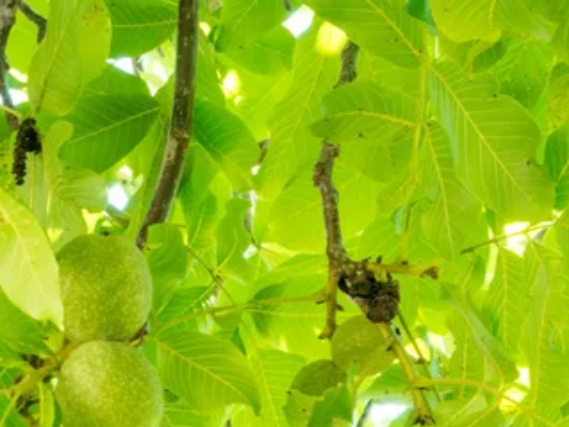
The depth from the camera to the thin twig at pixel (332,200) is 92.8 centimeters.
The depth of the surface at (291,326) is 95.5 centimeters.
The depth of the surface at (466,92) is 78.6 centimeters.
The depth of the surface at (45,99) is 77.4 centimeters.
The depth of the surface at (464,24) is 70.1 centimeters.
